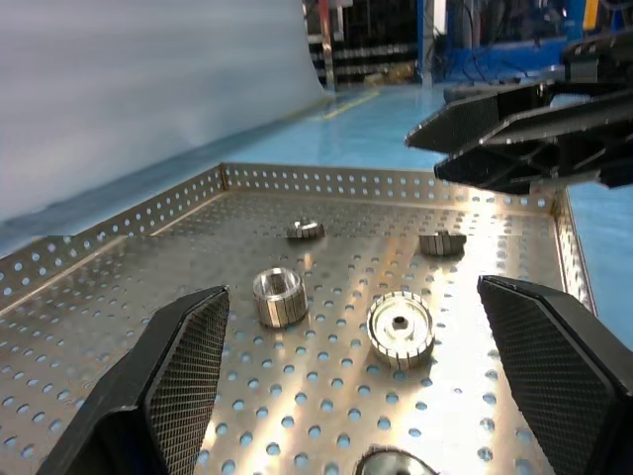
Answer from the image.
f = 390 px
(1) 5.4 centimetres of clearance, enough for the metal roller at (280, 299)? Answer yes or no.
Solution: yes
(2) Estimate the camera's range to the metal roller at (280, 299). (Unit: centimetres) Use a full sentence.
Solution: The metal roller at (280, 299) has a depth from the camera of 25.7 centimetres.
